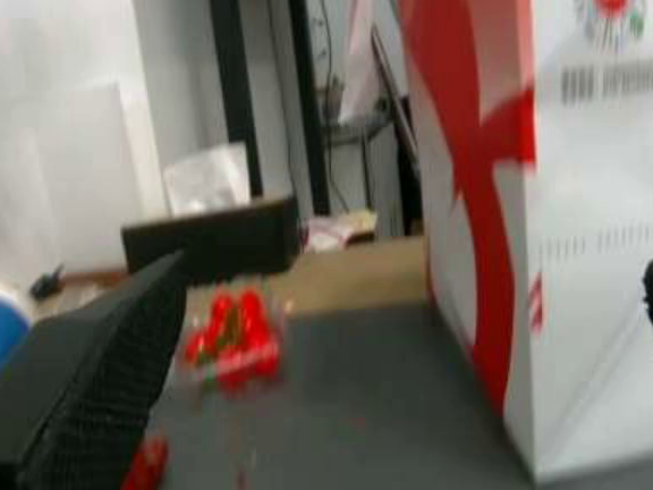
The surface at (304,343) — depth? I'd estimate 0.536 m.
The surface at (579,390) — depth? I'd estimate 0.283 m.
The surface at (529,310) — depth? I'd estimate 0.275 m.
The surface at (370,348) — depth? I'd estimate 0.494 m.
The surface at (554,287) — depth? I'd estimate 0.275 m.
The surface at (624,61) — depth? I'd estimate 0.264 m.
